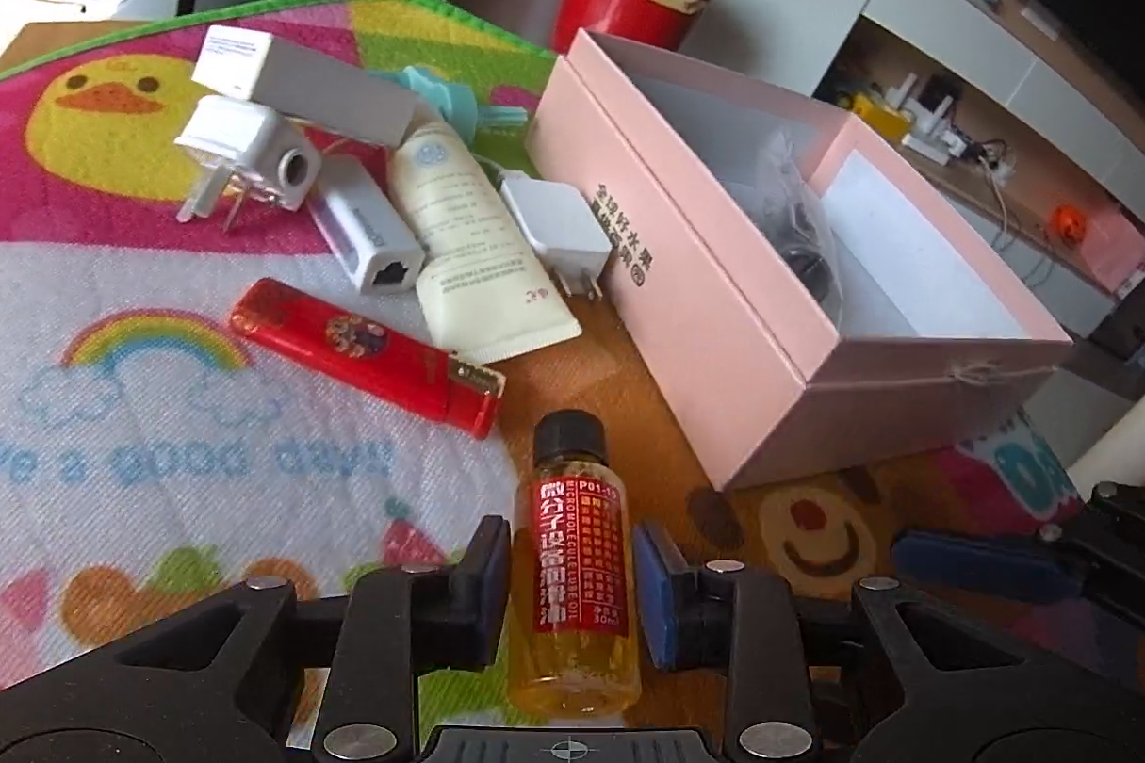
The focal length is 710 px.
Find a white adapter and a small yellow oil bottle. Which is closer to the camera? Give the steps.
White adapter: at (368, 235), depth ≈ 21.5 cm
Small yellow oil bottle: at (572, 575), depth ≈ 12.7 cm
Depths: 12.7 < 21.5
Closer to the camera: small yellow oil bottle
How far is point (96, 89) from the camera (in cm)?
24.0
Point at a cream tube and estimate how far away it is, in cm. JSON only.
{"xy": [471, 235], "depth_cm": 23.5}
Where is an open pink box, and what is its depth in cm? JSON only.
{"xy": [763, 254], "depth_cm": 20.1}
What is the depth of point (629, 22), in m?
1.141
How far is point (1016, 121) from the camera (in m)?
1.986
